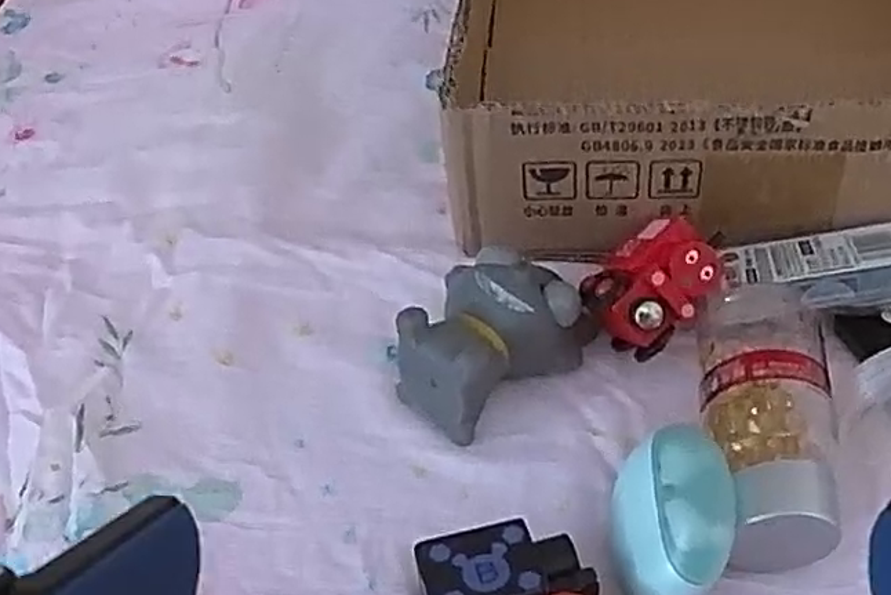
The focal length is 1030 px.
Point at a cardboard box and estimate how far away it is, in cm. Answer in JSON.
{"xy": [757, 49], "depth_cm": 51.9}
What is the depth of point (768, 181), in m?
0.40
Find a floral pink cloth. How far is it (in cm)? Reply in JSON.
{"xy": [145, 249], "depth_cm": 42.6}
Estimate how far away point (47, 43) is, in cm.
54.9
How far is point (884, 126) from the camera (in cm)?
37.5
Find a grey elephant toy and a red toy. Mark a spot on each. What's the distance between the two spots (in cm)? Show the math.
Grey elephant toy: pixel (513, 316), depth ≈ 35.9 cm
Red toy: pixel (651, 286), depth ≈ 35.7 cm
Offset in the image plane ≈ 4.9 cm
Depth offset = 35.9 − 35.7 = 0.2 cm
Straight-line distance = √(offset in the image plane² + depth offset²) = √(4.9² + 0.2²) = 4.9 cm
